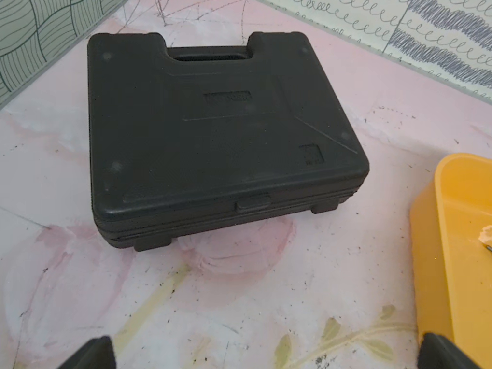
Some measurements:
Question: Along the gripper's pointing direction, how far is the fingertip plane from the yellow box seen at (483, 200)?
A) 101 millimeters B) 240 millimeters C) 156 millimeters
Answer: B

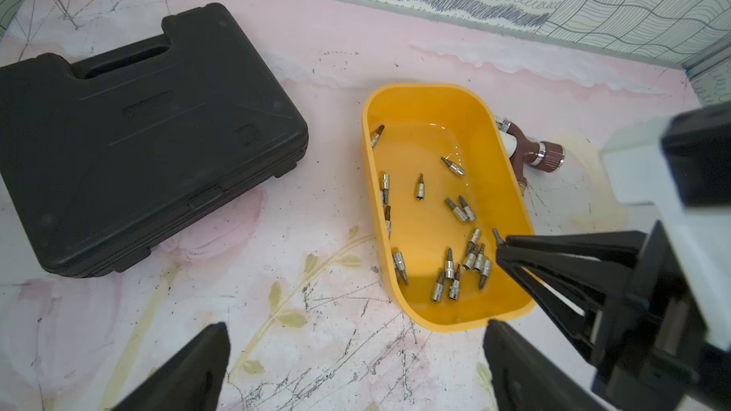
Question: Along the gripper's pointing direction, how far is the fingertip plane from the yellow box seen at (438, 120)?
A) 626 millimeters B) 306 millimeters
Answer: B

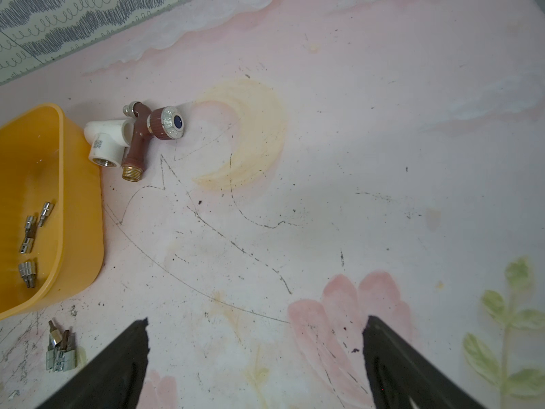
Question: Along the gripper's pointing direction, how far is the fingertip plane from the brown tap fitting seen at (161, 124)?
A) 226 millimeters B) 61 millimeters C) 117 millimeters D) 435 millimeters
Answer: A

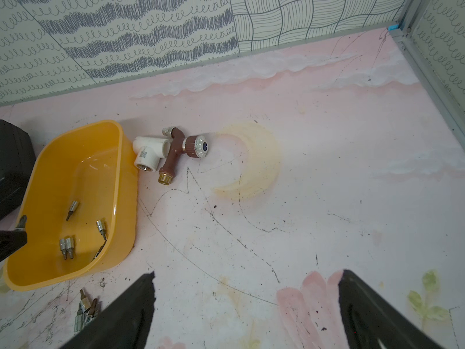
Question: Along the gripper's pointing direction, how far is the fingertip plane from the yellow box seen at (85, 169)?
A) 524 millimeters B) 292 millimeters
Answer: B

